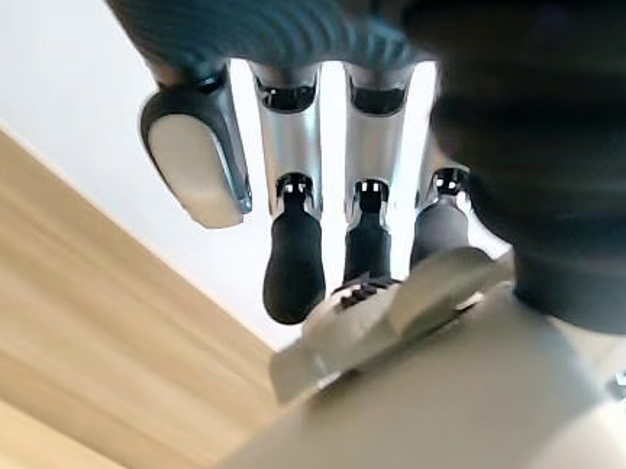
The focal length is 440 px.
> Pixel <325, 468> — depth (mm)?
58 millimetres
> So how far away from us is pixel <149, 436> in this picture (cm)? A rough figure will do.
13 centimetres
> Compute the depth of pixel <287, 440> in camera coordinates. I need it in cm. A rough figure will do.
7 centimetres
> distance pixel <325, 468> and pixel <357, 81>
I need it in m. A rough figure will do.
0.09 metres
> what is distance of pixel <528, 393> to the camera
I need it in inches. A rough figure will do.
2 inches
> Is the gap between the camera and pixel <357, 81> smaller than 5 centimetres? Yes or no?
no
